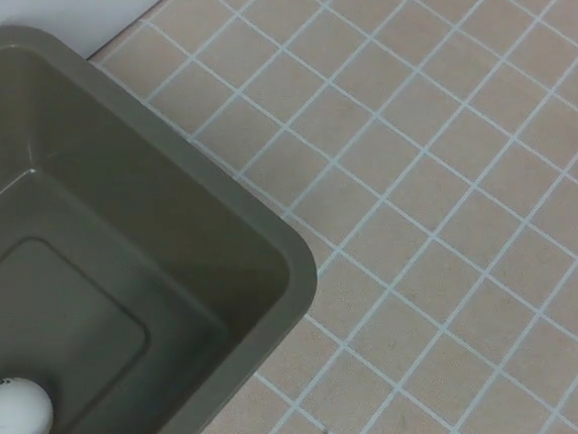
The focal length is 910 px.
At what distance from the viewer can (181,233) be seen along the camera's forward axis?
50.0cm

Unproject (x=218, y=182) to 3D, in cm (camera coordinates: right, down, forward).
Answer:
(-3.6, -1.8, 46.2)

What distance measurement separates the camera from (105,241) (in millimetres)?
536

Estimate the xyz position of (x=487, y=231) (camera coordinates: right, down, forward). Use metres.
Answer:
(0.124, 0.010, 0.577)

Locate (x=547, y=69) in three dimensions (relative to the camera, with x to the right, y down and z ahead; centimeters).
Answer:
(17.7, -10.1, 64.5)

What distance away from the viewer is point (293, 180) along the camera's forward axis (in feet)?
1.883

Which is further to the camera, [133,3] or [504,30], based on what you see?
[504,30]

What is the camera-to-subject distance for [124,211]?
522mm

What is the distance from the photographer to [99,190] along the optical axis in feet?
1.727

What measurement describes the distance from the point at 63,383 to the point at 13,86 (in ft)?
0.538

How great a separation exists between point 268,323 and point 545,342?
0.199 m

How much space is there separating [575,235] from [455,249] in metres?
0.080

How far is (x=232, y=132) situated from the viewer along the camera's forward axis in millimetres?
585

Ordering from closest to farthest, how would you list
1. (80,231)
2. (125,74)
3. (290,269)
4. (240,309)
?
(290,269) → (240,309) → (80,231) → (125,74)

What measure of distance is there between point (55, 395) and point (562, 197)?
340 millimetres

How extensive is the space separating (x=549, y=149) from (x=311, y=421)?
0.818 feet

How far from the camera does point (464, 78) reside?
2.071 ft

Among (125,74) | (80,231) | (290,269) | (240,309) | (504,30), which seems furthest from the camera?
(504,30)

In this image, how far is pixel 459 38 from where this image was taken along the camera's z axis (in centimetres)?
64.7

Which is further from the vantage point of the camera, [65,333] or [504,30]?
[504,30]

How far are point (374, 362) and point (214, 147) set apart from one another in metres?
0.169

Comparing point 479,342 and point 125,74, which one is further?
point 125,74

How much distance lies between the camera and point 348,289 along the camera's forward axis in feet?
1.784
